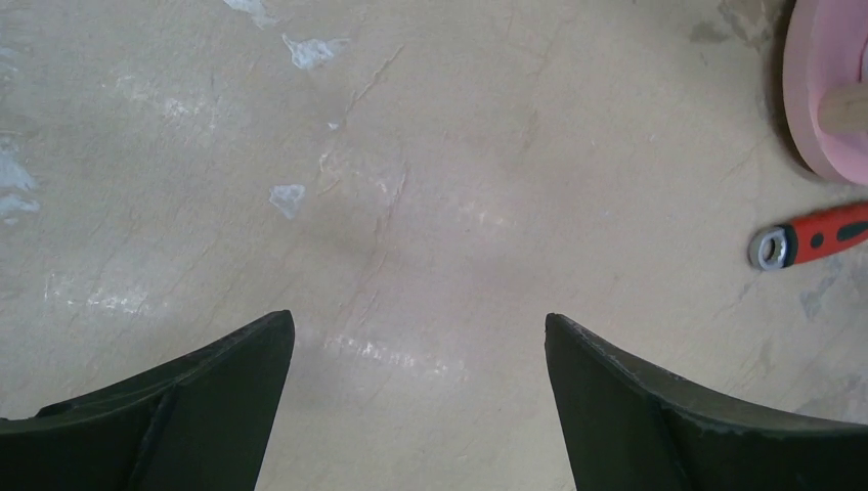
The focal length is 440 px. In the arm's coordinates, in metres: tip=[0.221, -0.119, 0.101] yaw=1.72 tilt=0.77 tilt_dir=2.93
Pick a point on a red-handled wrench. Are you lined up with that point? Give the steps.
Red-handled wrench: at (815, 235)
Spot straight below the gripper: (366, 271)
Offset right in the image ≈ 0.336 m
Offset up in the image ≈ 0.013 m
Image right, in the arm's axes = (cos(yaw), sin(yaw)) = (cos(1.72), sin(1.72)) = (-0.149, 0.989)
Image up, in the arm's axes = (-sin(yaw), cos(yaw)) = (-0.989, -0.149)
Move = offset right × image right + offset up × image up = 0.336 × (-0.149, 0.989) + 0.013 × (-0.989, -0.149) = (-0.063, 0.330) m
Goal = tip + move = (0.221, -0.119) + (-0.063, 0.330) = (0.158, 0.211) m
Distance to move = √((-0.063)² + 0.330²) = 0.336 m
Lined up (within 0.02 m)? 0.336 ≥ 0.02, so no
